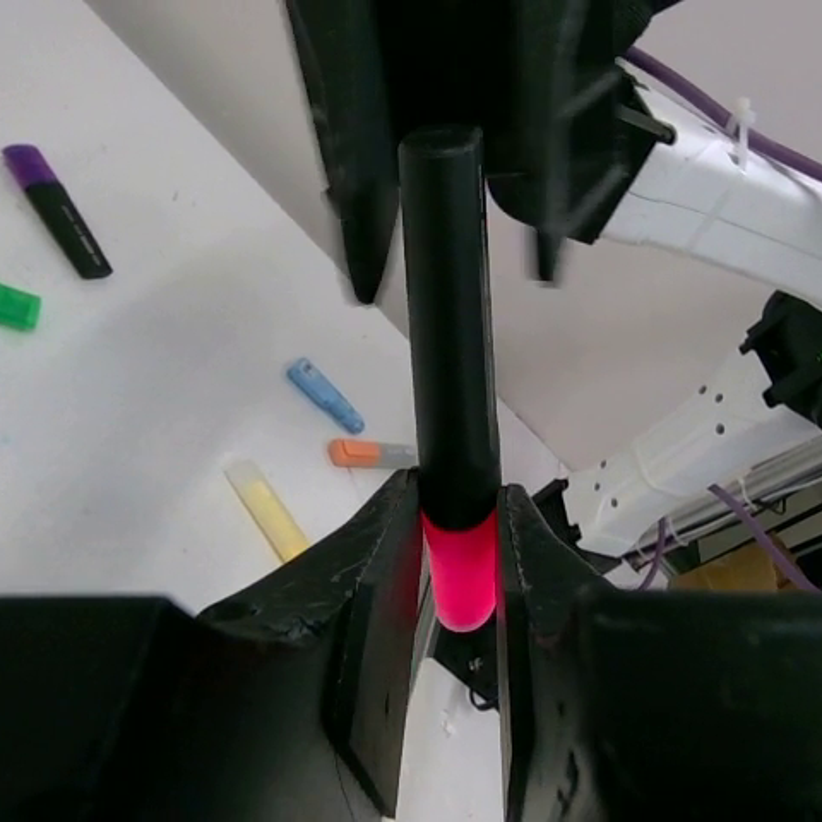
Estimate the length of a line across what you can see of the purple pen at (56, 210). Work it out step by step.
Real span ≈ 10.8 cm
Edges: (16, 146), (99, 278)
Apparent span = √((99 - 16)² + (278 - 146)²) = 156 px
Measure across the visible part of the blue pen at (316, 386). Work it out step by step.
Real span ≈ 8.5 cm
Edges: (292, 363), (360, 430)
Apparent span = √((360 - 292)² + (430 - 363)²) = 95 px
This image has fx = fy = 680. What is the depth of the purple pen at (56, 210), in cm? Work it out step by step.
Distance from the camera = focal length · real span / apparent span = 680 · 10.8 / 156 = 47.1 cm
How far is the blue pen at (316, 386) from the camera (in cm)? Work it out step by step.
Distance from the camera = focal length · real span / apparent span = 680 · 8.5 / 95 = 60.8 cm
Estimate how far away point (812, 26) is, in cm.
56.6
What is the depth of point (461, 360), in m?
0.124
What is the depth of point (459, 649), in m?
0.562
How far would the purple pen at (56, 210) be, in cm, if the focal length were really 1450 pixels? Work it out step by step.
Distance from the camera = focal length · real span / apparent span = 1450 · 10.8 / 156 = 100.4 cm
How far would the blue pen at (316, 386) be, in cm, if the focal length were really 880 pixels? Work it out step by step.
Distance from the camera = focal length · real span / apparent span = 880 · 8.5 / 95 = 78.7 cm
